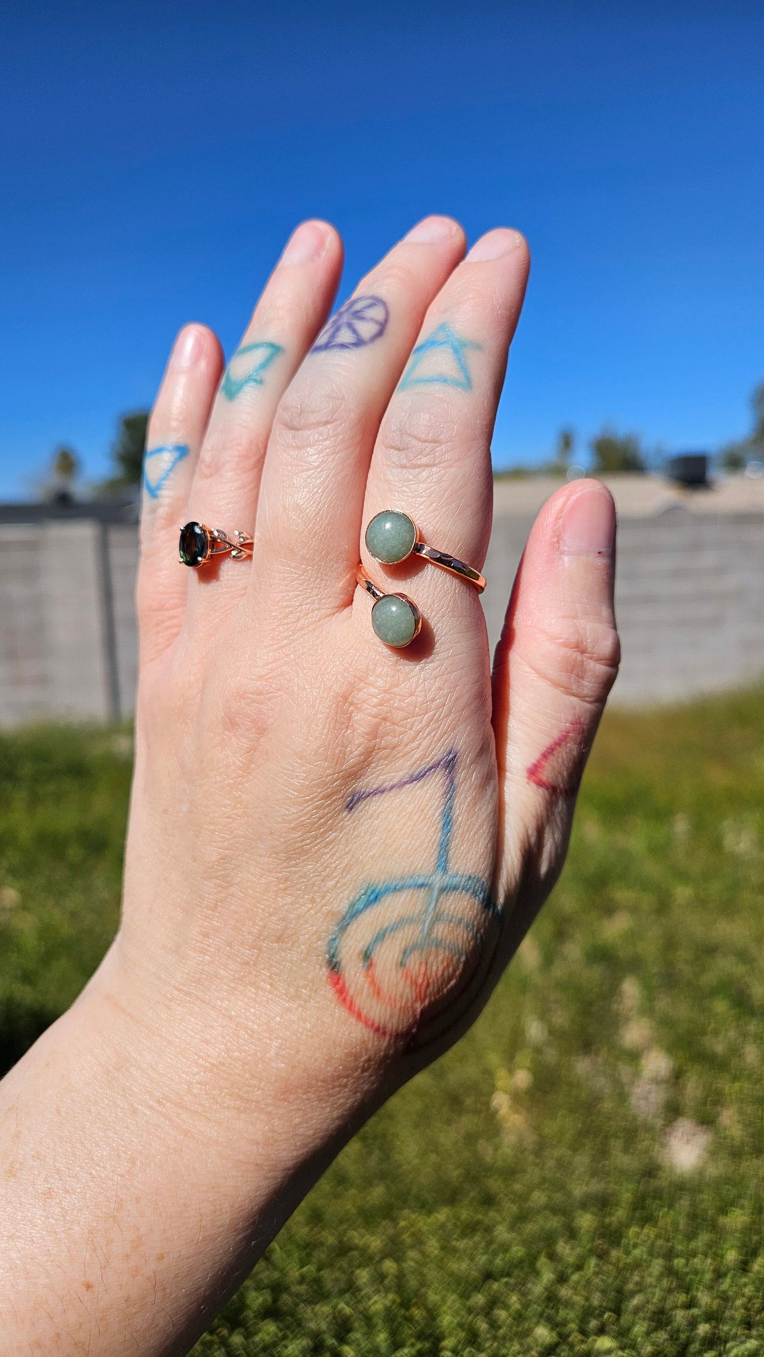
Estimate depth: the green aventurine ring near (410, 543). Its depth is about 17.7 centimeters.
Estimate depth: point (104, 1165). Its depth is about 15.7 centimeters.
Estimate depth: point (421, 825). Its depth is about 17.6 centimeters.
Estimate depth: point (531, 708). Its depth is about 19.5 centimeters.
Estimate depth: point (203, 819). Its depth is about 18.5 centimeters.
